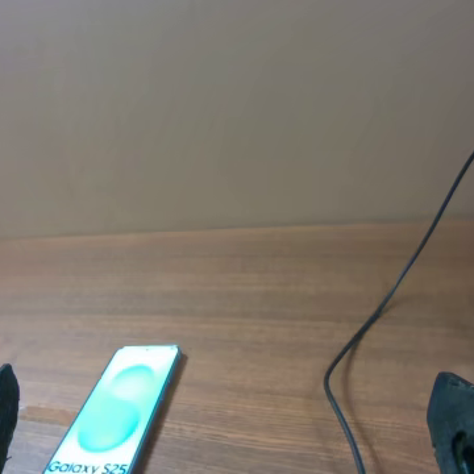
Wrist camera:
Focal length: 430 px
(1) left/right distance from the fingertips to the phone at x=103, y=441
(1) right: 9.2cm
(2) left: 9.2cm
Solution: 2
(2) How should the TCP move vertically in its camera image, up or down, to point straight at the phone at x=103, y=441?
(1) up
(2) down
Solution: 2
(3) Give the along-axis distance from the fingertip plane to the phone at x=103, y=441.
(1) 4.0cm
(2) 30.5cm
(3) 15.5cm
(4) 7.8cm
Solution: 3
